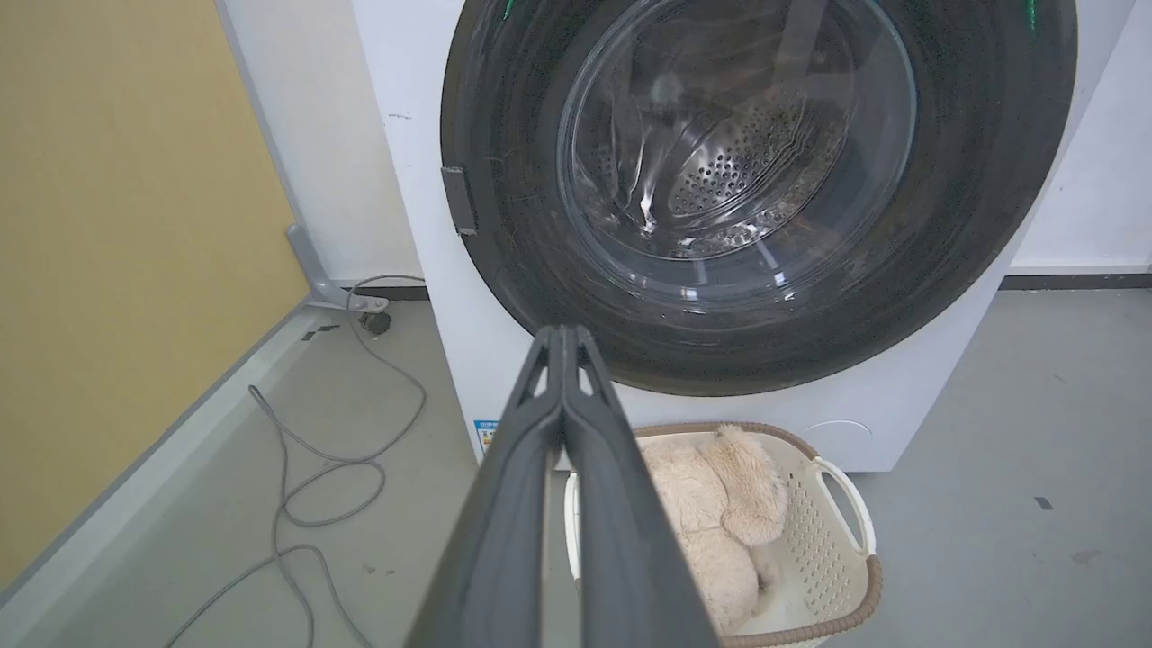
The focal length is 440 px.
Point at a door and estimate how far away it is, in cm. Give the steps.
Position in the image: (972, 235)
Opposite edges: (447, 198), (1036, 198)
Size in the image = 1036 − 447 = 589 px
Physical size ≈ 48.7 cm
Distance from the camera = focal length × physical size ÷ size in the image = 440 × 48.7 ÷ 589 = 36.4 cm
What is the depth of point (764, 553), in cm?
52.5
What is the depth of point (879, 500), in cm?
62.8
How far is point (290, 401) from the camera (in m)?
0.898
